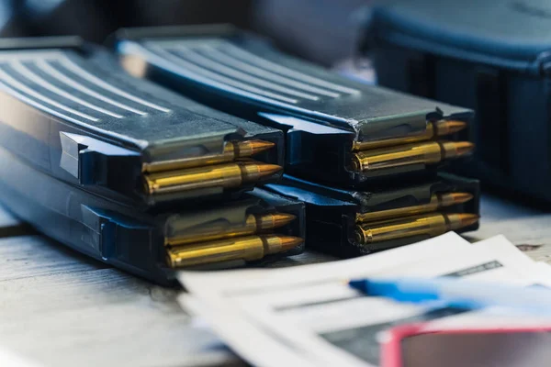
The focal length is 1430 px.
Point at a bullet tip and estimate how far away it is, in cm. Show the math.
Location: (462, 220)
Edge pixels: (449, 222), (479, 217)
Span in the image = √((479 - 449)² + (222 - 217)²) = 30 px
Physical span ≈ 1.3 cm
Depth = focal length · physical span / span in the image = 1430 · 1.3 / 30 = 62.0 cm
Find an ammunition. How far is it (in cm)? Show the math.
Location: (208, 176)
Edge pixels: (146, 185), (280, 167)
Span in the image = √((280 - 146)² + (185 - 167)²) = 135 px
Physical span ≈ 5.3 cm
Depth = focal length · physical span / span in the image = 1430 · 5.3 / 135 = 56.1 cm
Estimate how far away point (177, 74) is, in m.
0.689
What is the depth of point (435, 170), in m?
0.622
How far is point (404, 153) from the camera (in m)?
0.602
